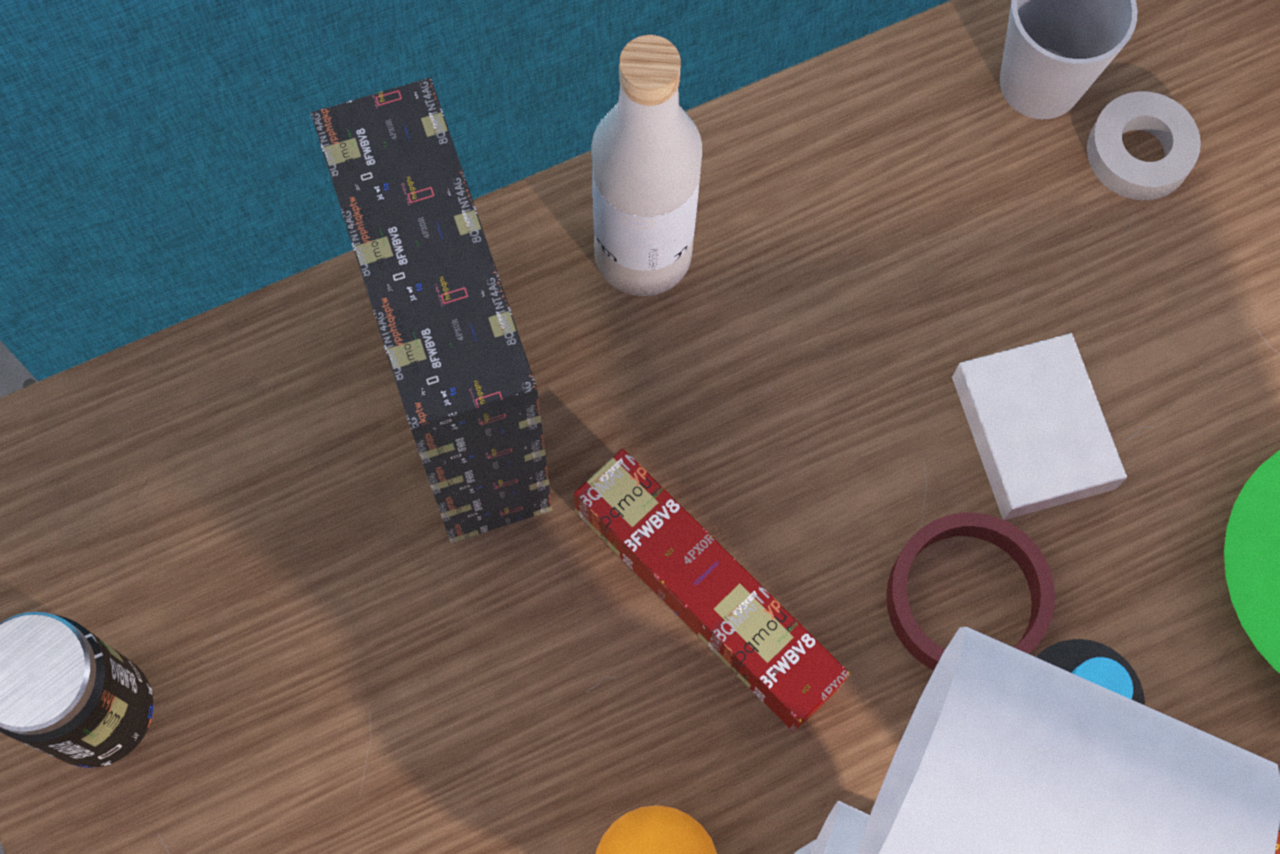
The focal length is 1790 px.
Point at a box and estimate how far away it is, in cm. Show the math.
Location: (439, 307)
Edges: (379, 328), (502, 289)
Size in the image = √((502 - 379)² + (328 - 289)²) = 129 px
Actual size ≈ 6.1 cm
Distance = focal length · actual size / size in the image = 1790 · 6.1 / 129 = 84.6 cm
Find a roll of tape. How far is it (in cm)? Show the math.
Location: (1153, 121)
Edges: (1119, 194), (1168, 97)
Size in the image = √((1168 - 1119)² + (194 - 97)²) = 109 px
Actual size ≈ 7.0 cm
Distance = focal length · actual size / size in the image = 1790 · 7.0 / 109 = 115.0 cm
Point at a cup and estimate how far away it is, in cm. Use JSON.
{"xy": [1066, 35], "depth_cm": 112.8}
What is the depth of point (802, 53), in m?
1.97
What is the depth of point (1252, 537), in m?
1.04
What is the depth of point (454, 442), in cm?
87.7
